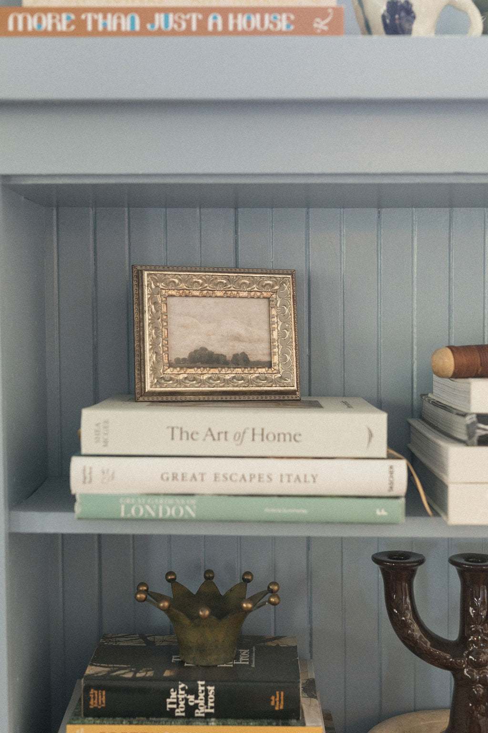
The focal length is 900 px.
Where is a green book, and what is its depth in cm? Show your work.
Pixel: (244, 508)
Edge pixels: (75, 505), (402, 508)
Span in the image = sqrt((402 - 75)^2 + (508 - 505)^2) = 327 px
Physical span ≈ 29.4 cm
Distance from the camera = focal length * physical span / span in the image = 900 * 29.4 / 327 = 80.9 cm
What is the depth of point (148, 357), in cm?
92.0
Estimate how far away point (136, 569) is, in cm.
101.9
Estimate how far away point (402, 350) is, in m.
1.008
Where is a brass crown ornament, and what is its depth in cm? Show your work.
Pixel: (207, 616)
Edge pixels: (137, 600), (277, 604)
Span in the image = sqrt((277 - 137)^2 + (604 - 600)^2) = 140 px
Physical span ≈ 14.0 cm
Distance from the camera = focal length * physical span / span in the image = 900 * 14.0 / 140 = 90.0 cm
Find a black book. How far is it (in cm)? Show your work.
Pixel: (191, 685)
Edge pixels: (83, 678), (299, 681)
Span in the image = sqrt((299 - 83)^2 + (681 - 678)^2) = 216 px
Physical span ≈ 20.8 cm
Distance from the camera = focal length * physical span / span in the image = 900 * 20.8 / 216 = 86.7 cm
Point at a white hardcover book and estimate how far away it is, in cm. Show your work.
Pixel: (239, 476)
Edge pixels: (69, 476), (406, 476)
Span in the image = 406 - 69 = 337 px
Physical span ≈ 30.3 cm
Distance from the camera = focal length * physical span / span in the image = 900 * 30.3 / 337 = 80.9 cm
